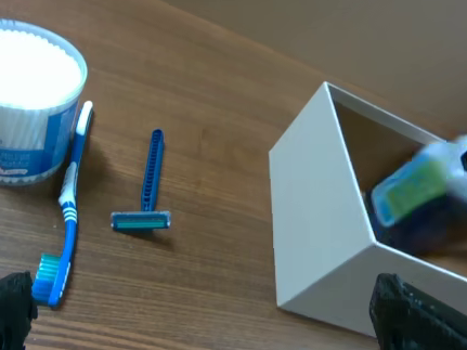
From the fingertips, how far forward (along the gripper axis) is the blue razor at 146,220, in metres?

The blue razor at 146,220 lies ahead of the gripper tips, along the gripper axis, by 0.143 metres.

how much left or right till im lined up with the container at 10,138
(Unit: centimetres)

In the left-right direction, the container at 10,138 is displaced from the claw by 11.8 centimetres left.

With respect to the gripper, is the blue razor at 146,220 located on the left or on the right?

Relative to the gripper, the blue razor at 146,220 is on the left.

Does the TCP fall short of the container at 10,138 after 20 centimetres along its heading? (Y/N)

N

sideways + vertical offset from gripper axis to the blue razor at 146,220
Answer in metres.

The in-plane displacement from the gripper axis to the blue razor at 146,220 amounts to 0.042 metres left and 0.076 metres down.

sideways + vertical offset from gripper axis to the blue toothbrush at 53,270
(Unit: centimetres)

The in-plane displacement from the gripper axis to the blue toothbrush at 53,270 amounts to 9.3 centimetres left and 8.0 centimetres down.

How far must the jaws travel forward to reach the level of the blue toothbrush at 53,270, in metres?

Along the gripper's pointing direction, the blue toothbrush at 53,270 lies ahead of the fingertips by 0.095 metres.

